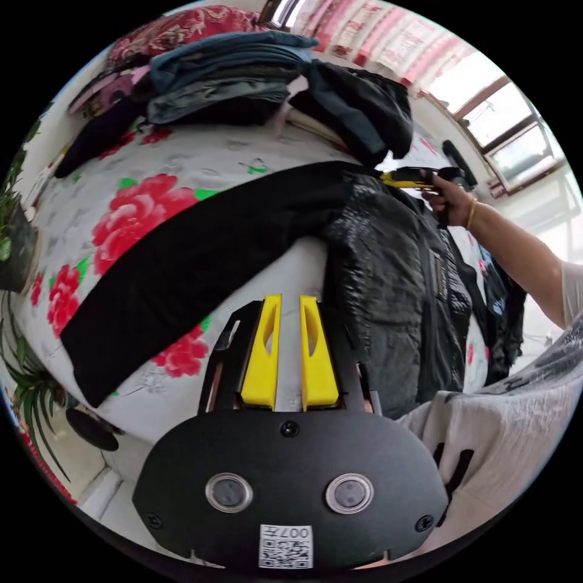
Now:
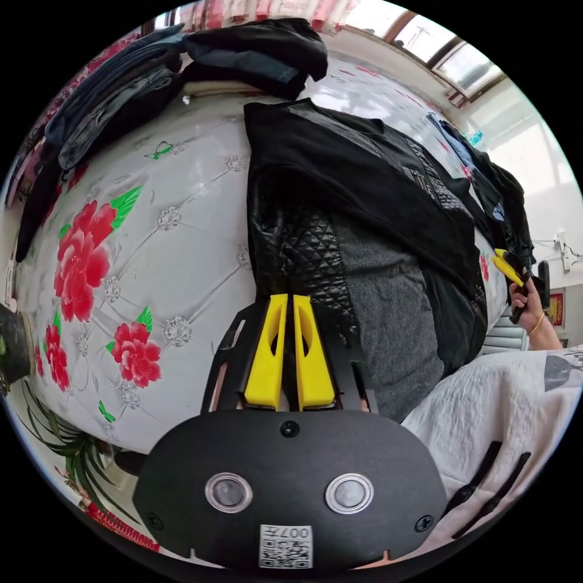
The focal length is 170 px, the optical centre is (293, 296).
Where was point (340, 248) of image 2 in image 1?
[371, 301]
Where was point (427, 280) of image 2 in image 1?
[423, 341]
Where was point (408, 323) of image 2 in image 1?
[401, 369]
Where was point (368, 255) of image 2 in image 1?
[389, 311]
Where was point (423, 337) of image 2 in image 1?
[408, 383]
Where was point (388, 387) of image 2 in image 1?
hidden
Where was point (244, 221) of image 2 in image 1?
[311, 261]
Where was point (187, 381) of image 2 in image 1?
hidden
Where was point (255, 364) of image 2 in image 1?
on the gripper
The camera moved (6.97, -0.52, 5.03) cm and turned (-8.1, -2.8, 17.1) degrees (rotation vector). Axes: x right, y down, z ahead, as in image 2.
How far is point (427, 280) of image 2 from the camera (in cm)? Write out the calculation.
Match in image 1: (423, 341)
Lens distortion: too large to triangulate
Estimated depth ≈ 20.7 cm
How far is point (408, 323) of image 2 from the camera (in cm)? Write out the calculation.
Match in image 1: (401, 369)
Lens distortion: too large to triangulate
Estimated depth ≈ 19.0 cm
